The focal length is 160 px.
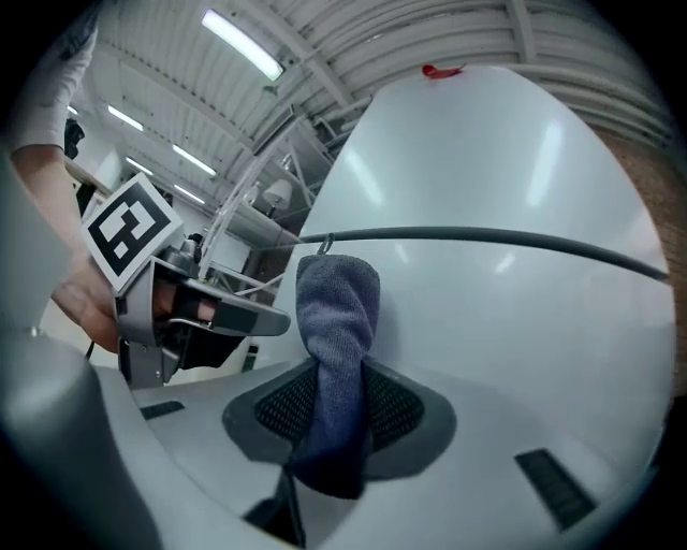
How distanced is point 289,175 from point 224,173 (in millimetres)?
3865

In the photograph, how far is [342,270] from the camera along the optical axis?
0.112 meters

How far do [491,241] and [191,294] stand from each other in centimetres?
25.3

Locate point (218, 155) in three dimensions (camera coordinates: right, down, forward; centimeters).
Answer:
(-276.7, -274.9, 255.8)

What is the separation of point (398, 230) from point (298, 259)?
15.6 cm

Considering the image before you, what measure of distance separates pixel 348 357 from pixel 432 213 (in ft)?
0.503

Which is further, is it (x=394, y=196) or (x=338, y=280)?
(x=394, y=196)

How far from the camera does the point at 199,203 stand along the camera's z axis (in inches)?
178.87

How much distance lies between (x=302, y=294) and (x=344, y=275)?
0.105 feet

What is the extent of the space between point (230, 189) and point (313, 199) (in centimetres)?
406.1

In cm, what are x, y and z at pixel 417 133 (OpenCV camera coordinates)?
(12.9, -25.2, 21.2)

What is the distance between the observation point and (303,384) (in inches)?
3.11

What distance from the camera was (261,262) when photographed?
1.812 metres

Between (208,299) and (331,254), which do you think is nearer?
(208,299)

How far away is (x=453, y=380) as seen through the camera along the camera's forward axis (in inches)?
3.69

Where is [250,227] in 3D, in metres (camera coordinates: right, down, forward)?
(-0.768, -0.430, 1.214)

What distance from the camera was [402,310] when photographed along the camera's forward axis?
0.133 m

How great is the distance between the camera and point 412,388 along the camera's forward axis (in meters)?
0.061

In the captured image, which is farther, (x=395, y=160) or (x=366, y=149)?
(x=366, y=149)

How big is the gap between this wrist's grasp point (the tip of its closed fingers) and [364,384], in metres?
0.028

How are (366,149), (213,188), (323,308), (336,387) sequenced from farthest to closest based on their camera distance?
(213,188)
(366,149)
(323,308)
(336,387)

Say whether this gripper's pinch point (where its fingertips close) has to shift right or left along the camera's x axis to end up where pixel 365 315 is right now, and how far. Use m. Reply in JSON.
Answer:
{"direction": "right", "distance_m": 0.022}

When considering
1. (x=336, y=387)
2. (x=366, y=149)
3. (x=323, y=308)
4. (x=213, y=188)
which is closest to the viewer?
(x=336, y=387)

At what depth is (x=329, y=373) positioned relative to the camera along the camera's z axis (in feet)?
0.282

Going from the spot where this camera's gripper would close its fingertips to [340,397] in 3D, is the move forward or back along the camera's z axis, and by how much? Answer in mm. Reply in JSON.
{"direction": "back", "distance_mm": 23}

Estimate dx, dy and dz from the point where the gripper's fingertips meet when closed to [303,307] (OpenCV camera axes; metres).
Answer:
(-0.020, -0.033, 0.001)

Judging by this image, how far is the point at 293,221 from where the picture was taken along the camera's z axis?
171.3cm
